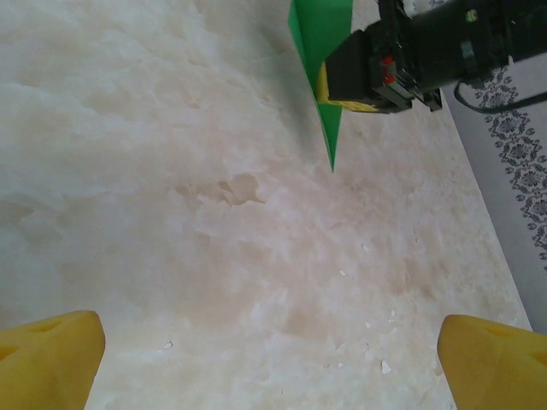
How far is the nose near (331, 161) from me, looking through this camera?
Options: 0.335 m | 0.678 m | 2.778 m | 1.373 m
0.335 m
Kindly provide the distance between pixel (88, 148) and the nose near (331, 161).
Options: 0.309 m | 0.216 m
0.216 m
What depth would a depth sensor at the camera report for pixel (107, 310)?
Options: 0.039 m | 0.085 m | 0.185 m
0.185 m
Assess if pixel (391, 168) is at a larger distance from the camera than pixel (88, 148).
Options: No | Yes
Yes
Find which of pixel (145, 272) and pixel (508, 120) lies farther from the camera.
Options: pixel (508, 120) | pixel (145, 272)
pixel (508, 120)
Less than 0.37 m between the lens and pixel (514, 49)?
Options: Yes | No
Yes
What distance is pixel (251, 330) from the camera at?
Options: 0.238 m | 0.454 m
0.238 m
